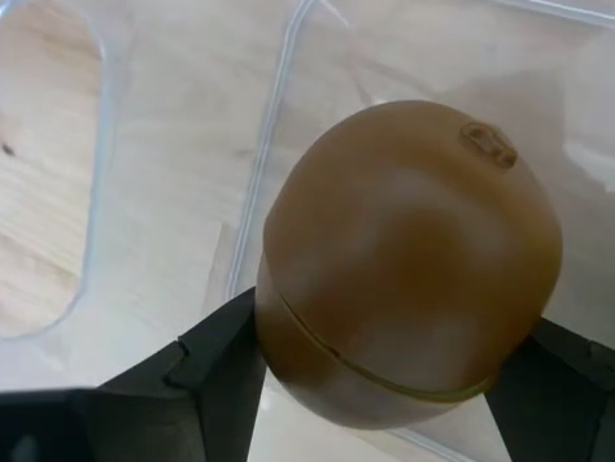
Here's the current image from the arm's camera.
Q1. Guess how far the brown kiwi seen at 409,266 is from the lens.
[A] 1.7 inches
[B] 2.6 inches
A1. B

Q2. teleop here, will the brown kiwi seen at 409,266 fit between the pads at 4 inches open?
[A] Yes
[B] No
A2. A

